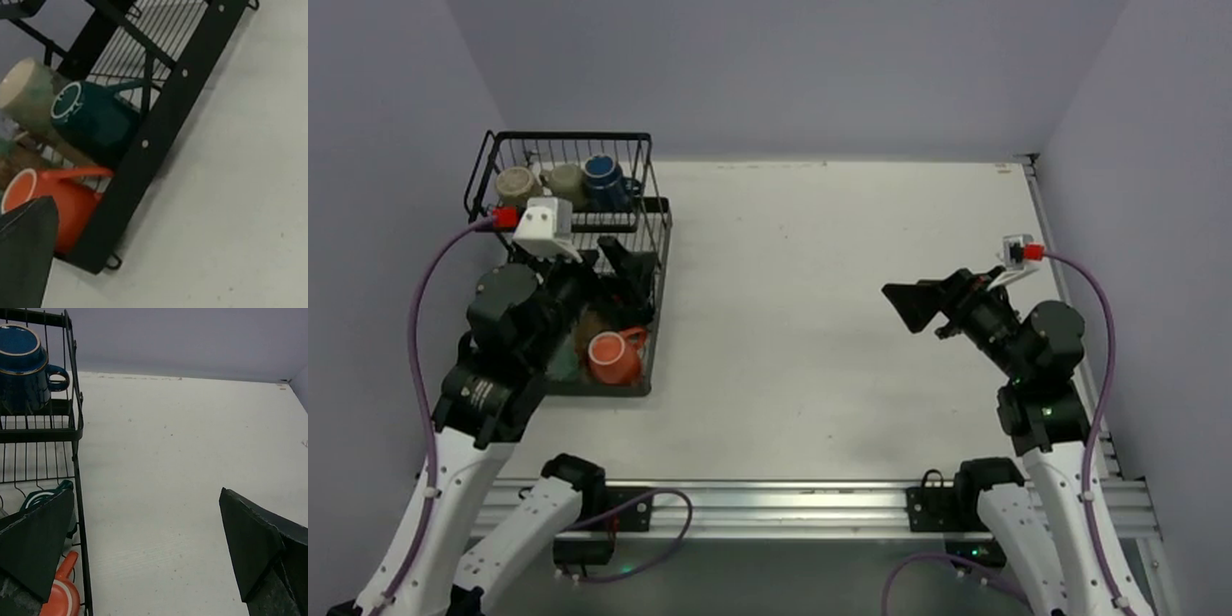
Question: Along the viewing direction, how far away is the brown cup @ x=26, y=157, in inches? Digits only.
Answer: 25.4

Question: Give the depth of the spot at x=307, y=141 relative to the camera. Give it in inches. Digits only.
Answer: 19.8

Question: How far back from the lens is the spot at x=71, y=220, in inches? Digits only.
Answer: 23.1

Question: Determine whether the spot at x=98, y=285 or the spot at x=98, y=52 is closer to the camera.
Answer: spot at x=98, y=285

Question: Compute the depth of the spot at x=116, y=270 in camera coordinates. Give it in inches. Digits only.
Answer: 24.1

